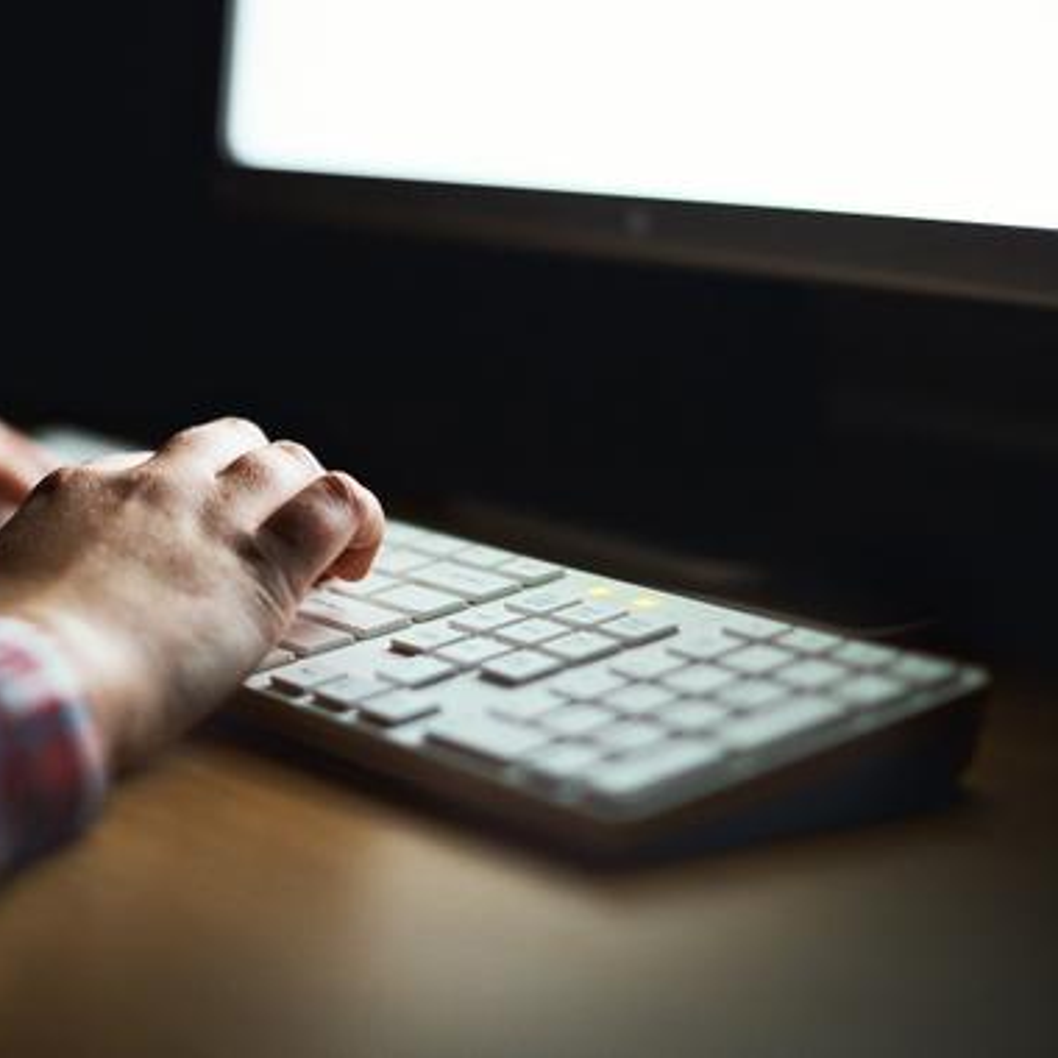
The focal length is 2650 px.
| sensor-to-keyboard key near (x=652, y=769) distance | 24.5 inches |
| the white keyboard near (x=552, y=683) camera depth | 26.4 inches |
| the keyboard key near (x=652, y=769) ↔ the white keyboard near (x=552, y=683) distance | 2.2 inches |
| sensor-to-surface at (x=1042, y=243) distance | 30.2 inches |
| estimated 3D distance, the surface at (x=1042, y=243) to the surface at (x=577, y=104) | 6.9 inches |
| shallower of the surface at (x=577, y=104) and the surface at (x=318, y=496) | the surface at (x=318, y=496) |
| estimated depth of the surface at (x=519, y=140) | 35.9 inches |
